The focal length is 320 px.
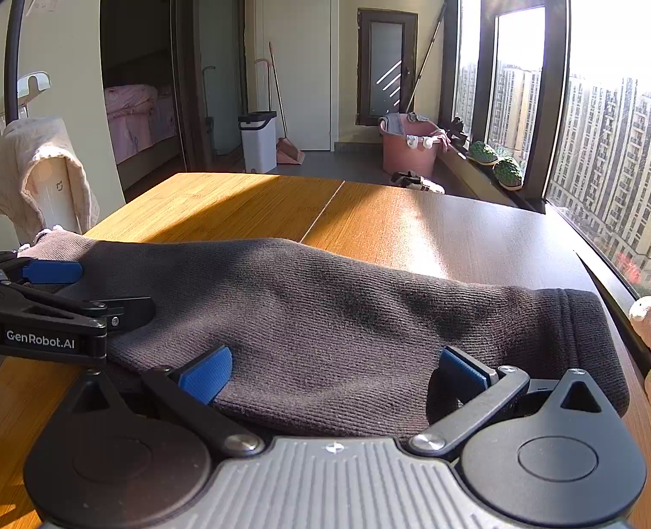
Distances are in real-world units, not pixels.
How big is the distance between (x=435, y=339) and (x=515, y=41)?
5.690 ft

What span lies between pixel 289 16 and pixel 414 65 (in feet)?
3.371

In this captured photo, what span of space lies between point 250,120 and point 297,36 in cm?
87.4

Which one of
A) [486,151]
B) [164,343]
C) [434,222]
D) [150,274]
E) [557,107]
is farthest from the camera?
[486,151]

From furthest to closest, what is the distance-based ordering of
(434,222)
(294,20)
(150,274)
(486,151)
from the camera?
(294,20) → (486,151) → (434,222) → (150,274)

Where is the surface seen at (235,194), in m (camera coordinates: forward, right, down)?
(0.351, -0.104, -0.081)

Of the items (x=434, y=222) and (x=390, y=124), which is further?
(x=390, y=124)

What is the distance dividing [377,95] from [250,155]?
3.706 feet

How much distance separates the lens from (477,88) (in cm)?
151.8

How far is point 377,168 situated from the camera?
2036 millimetres

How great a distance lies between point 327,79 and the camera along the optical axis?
214.5 cm

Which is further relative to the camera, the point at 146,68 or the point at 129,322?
the point at 146,68

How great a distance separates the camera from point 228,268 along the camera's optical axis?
0.636 feet

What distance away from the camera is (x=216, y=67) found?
6.199ft

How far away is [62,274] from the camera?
188mm

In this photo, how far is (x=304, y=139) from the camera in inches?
94.63

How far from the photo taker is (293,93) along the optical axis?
2.203 metres

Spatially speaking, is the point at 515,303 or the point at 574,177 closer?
the point at 515,303

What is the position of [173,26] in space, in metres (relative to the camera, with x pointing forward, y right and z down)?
(1.142, -0.779, -1.209)

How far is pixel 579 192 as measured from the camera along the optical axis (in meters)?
0.851

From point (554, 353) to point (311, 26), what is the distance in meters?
2.561

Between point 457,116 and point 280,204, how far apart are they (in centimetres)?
228.8

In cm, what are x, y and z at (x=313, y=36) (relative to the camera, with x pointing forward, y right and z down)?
(195.2, -10.7, -171.2)
